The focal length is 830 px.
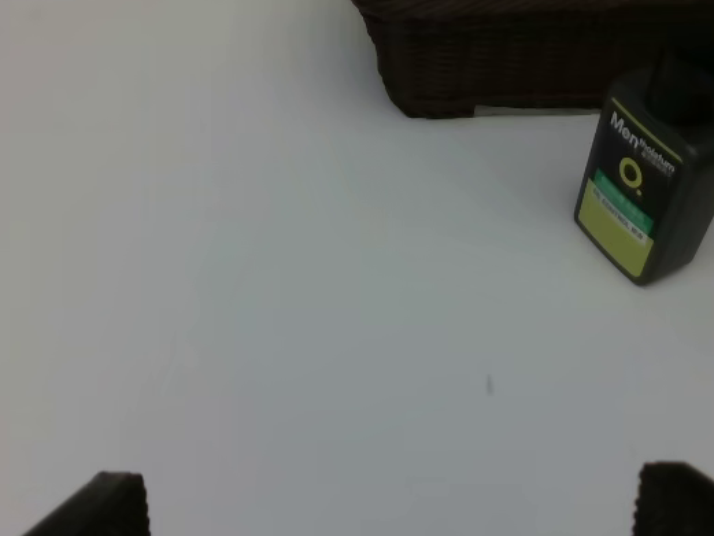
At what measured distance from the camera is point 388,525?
1.160ft

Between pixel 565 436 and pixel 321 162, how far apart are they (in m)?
0.22

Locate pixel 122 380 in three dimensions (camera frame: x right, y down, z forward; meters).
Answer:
(-0.113, 0.054, 0.404)

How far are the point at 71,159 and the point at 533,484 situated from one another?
327 millimetres

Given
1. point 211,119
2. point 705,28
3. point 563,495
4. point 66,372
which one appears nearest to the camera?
point 563,495

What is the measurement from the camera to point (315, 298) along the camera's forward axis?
17.13 inches

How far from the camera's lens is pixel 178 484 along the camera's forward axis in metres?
0.37

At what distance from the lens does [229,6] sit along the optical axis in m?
0.60

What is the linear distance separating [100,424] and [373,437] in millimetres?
127

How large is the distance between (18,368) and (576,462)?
269 millimetres

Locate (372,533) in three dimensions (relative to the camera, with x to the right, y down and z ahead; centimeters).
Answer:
(0.6, 11.3, 35.2)

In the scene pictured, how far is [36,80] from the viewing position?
0.55m

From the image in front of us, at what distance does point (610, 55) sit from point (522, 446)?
237mm

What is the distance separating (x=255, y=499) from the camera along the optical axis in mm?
363

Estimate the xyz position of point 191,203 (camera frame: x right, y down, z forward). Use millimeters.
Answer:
(-95, -37, 481)

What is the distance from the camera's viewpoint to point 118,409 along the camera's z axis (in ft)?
1.29

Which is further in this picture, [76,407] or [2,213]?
[2,213]

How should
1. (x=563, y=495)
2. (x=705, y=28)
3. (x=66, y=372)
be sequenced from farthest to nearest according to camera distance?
(x=705, y=28) > (x=66, y=372) > (x=563, y=495)

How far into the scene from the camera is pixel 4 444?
15.08 inches

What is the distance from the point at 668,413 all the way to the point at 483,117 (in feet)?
0.73

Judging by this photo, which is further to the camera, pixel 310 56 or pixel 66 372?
pixel 310 56

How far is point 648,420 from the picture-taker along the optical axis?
1.259 ft

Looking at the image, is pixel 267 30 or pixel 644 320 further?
pixel 267 30
